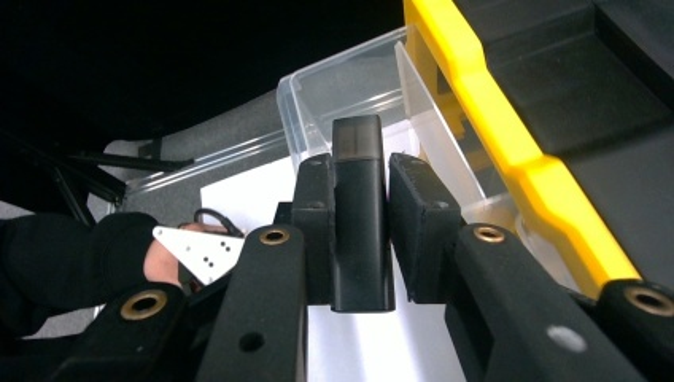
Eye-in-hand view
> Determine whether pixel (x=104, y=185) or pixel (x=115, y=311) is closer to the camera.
Pixel (x=115, y=311)
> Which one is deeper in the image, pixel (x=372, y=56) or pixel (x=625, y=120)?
Pixel (x=372, y=56)
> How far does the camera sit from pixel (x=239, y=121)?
Around 1477 mm
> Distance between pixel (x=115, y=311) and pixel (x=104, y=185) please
Around 1630 mm
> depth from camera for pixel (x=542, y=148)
Around 139 mm
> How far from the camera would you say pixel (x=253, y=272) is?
Around 64 mm
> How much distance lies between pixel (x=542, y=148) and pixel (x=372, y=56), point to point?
Around 116 mm
